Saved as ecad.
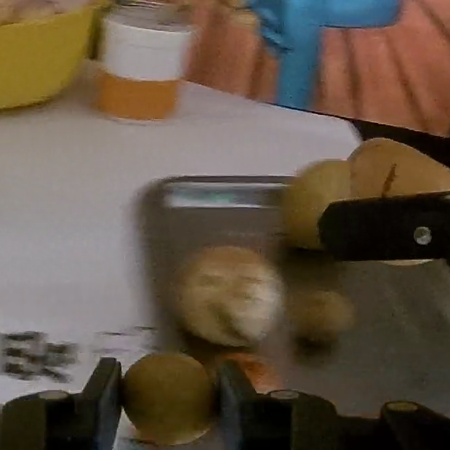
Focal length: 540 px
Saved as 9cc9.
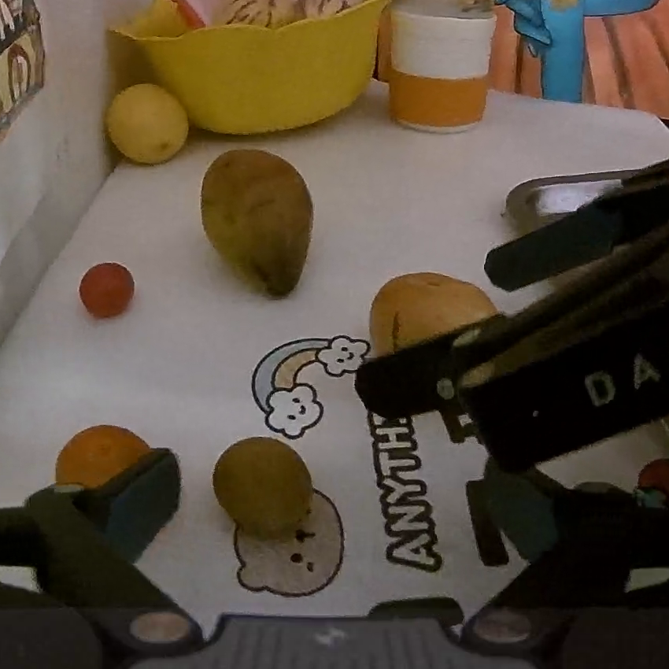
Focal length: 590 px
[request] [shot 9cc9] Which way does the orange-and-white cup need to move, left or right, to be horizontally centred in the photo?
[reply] left
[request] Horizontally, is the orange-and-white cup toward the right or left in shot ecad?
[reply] left
